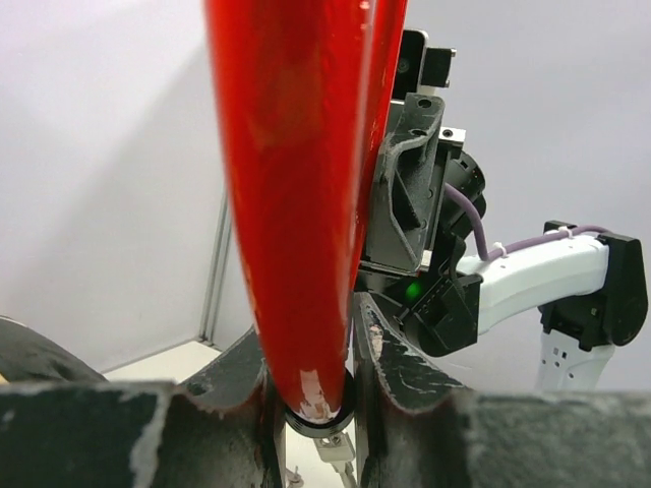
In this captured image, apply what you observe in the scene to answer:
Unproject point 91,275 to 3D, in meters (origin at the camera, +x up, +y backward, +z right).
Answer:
(-0.056, -0.798, -0.426)

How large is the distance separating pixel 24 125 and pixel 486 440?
0.78 metres

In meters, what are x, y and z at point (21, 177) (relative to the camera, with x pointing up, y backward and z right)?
(0.099, -0.652, -0.452)

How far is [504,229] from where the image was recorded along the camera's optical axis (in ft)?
2.64

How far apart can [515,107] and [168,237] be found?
0.73 m

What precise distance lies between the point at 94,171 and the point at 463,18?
0.71m

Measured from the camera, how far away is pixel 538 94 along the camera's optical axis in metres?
0.76

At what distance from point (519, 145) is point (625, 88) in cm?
17.9

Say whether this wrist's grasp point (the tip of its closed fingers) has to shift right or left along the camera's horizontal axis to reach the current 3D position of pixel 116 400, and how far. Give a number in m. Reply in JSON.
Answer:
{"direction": "left", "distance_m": 0.016}

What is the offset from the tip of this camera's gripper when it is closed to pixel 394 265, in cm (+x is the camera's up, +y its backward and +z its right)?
(0.8, -6.6, 3.4)

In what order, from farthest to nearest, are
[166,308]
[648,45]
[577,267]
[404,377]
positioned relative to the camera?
[166,308] > [648,45] > [577,267] > [404,377]

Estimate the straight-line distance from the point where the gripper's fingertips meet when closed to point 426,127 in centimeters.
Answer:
11.8

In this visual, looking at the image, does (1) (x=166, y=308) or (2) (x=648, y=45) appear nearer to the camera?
(2) (x=648, y=45)

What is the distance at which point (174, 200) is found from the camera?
0.94m

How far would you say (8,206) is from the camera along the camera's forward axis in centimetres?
64.5

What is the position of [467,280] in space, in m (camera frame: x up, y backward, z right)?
(-0.029, -0.354, 0.115)

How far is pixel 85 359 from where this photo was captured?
0.83 meters

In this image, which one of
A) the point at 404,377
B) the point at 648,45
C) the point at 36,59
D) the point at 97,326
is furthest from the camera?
the point at 97,326

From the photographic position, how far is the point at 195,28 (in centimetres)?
87.4

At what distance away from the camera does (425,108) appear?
23.5cm

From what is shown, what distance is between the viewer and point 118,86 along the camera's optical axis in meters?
0.76

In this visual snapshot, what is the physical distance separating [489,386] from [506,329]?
0.12 metres

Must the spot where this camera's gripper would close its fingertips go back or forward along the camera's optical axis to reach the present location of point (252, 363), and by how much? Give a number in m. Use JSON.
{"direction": "back", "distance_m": 0.062}

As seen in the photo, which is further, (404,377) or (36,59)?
(36,59)

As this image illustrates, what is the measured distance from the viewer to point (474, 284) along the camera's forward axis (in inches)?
13.71

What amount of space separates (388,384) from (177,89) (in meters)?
0.91

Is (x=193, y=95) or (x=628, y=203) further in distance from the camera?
(x=193, y=95)
